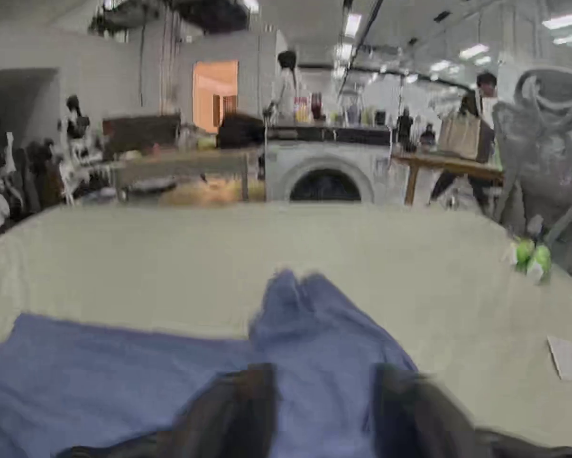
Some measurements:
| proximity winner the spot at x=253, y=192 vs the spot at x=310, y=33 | The spot at x=253, y=192 |
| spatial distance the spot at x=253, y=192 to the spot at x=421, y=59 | 8.05 m |
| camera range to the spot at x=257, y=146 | 1.21 m |
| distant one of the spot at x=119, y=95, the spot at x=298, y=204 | The spot at x=119, y=95 |
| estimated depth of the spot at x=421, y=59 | 6.34 m |
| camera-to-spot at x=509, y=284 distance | 0.41 m |
